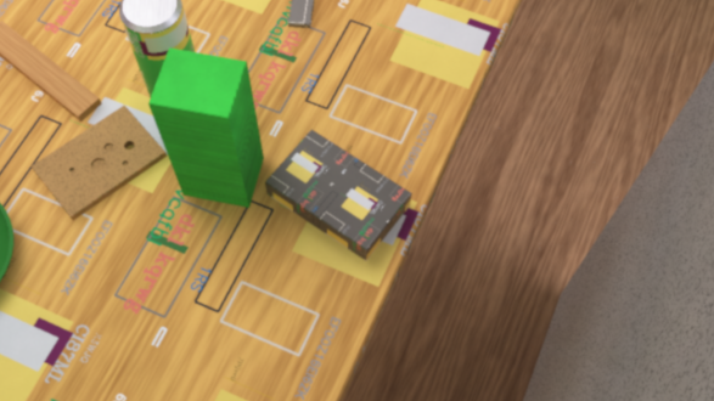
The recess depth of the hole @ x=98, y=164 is 0.004 m.
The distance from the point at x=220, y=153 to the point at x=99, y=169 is 0.161 m.
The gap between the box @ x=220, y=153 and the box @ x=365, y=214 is 0.012 m.
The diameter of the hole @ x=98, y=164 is 0.013 m.
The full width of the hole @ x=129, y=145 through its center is 0.010 m.
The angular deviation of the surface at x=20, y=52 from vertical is 90°.
